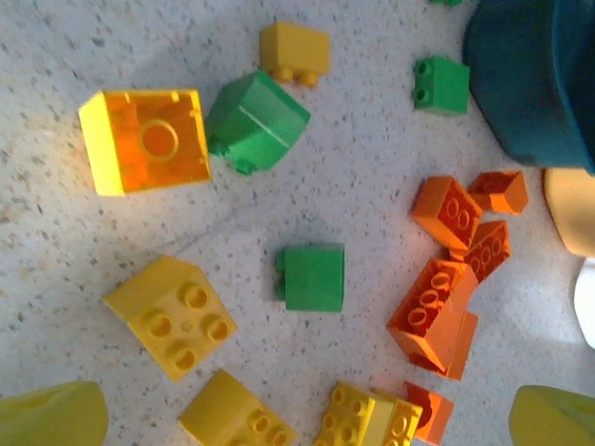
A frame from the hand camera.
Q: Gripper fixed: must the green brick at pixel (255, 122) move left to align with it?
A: No
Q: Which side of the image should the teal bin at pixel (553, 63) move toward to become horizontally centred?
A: Left
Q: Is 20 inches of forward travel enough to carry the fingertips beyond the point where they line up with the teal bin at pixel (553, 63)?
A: Yes
